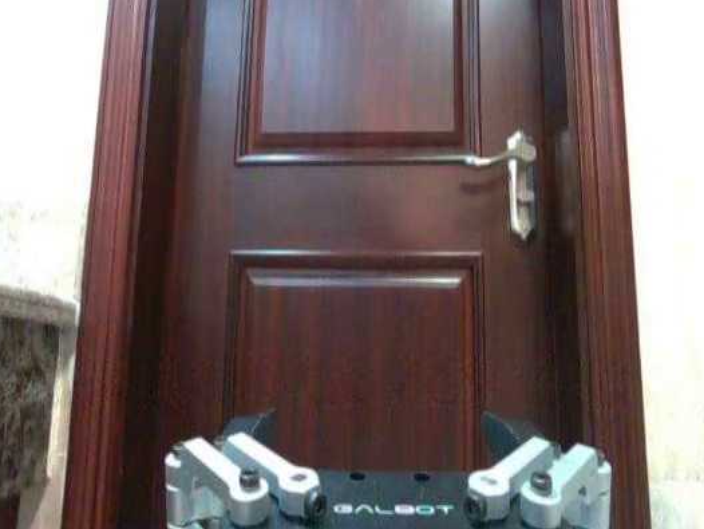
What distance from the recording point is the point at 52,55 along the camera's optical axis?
73.2 centimetres

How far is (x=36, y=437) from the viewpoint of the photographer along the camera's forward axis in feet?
2.056

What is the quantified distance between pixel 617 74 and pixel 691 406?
35.8 centimetres

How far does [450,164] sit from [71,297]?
0.624m

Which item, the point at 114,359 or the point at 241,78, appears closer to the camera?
the point at 114,359

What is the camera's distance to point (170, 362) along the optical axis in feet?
2.464

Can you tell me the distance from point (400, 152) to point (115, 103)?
472 millimetres

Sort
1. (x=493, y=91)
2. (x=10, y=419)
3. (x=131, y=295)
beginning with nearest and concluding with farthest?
(x=10, y=419) < (x=131, y=295) < (x=493, y=91)

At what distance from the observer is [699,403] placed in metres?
0.569

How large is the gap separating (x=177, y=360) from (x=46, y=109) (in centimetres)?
36.8

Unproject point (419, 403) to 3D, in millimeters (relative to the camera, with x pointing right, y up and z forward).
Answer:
(109, -169, 702)

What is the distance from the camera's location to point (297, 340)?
0.740 metres

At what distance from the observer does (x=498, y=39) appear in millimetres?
784

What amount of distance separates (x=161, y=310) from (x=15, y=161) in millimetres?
281

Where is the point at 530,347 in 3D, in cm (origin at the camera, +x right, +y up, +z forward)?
(28.6, -10.0, 69.5)

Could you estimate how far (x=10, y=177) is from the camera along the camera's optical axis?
0.703 metres

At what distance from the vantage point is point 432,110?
782 mm

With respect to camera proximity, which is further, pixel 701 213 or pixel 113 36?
pixel 113 36

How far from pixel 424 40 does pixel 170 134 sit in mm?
476

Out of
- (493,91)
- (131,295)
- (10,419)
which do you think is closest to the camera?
(10,419)

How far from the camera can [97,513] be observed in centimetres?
61.2

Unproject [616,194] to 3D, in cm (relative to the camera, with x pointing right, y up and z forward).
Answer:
(36.9, 7.3, 60.7)

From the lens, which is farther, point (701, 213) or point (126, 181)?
point (126, 181)
